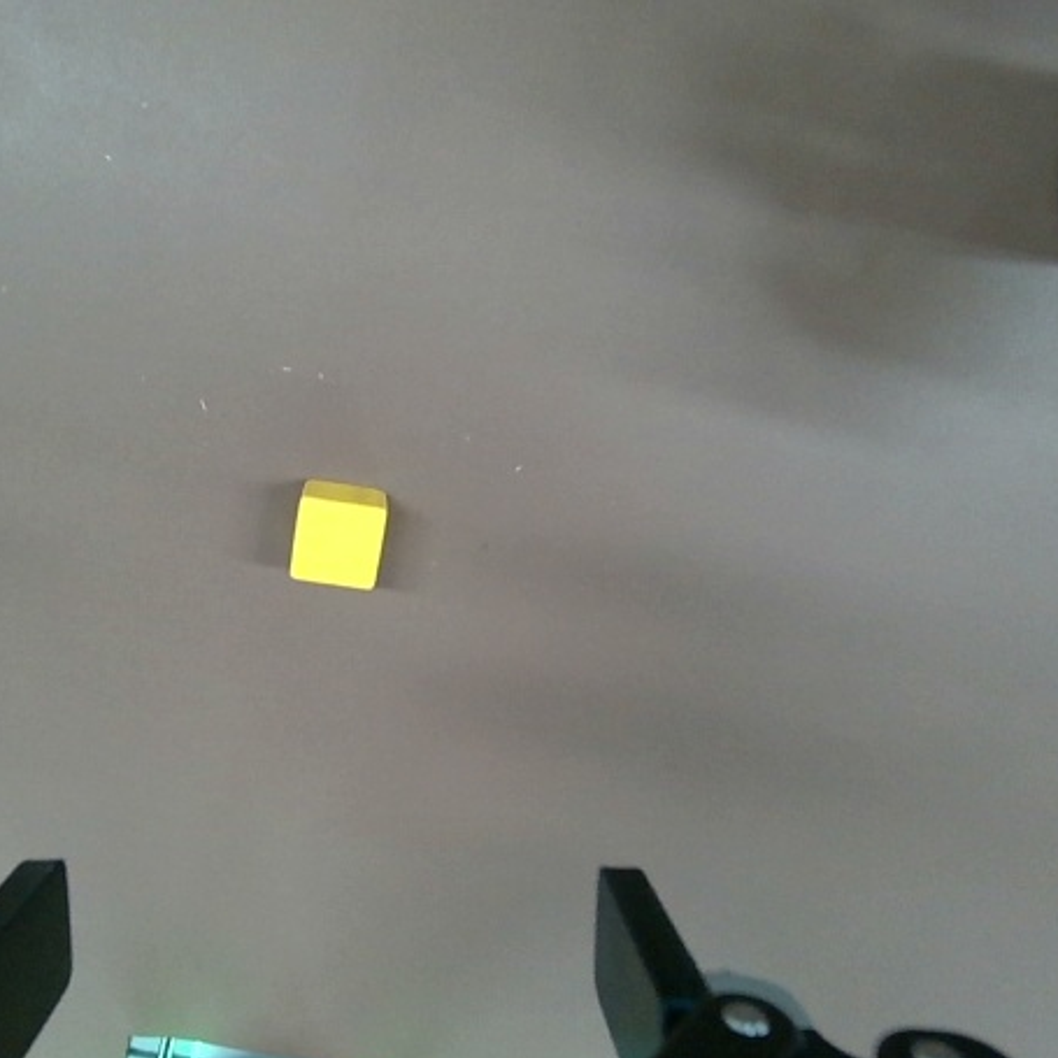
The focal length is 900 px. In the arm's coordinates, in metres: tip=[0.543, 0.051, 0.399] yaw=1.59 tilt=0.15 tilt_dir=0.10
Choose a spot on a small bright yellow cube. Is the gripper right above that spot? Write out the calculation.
Small bright yellow cube: pixel (340, 517)
Going straight down, the gripper lands at: (366, 499)
Error right in the image ≈ -0.015 m
Error up in the image ≈ -0.009 m
Image right, in the arm's axes = (cos(yaw), sin(yaw)) = (cos(1.59), sin(1.59)) = (-0.019, 1.000)
Image up, in the arm's axes = (-sin(yaw), cos(yaw)) = (-1.000, -0.019)
Move = error right × image right + error up × image up = -0.015 × (-0.019, 1.000) + (-0.009) × (-1.000, -0.019) = (0.009, -0.015) m
Target = tip + move = (0.543, 0.051) + (0.009, -0.015) = (0.552, 0.036) m
Length of the move = √(0.009² + (-0.015)²) = 0.017 m
Lined up (within 0.02 m)? 0.017 < 0.02, so yes
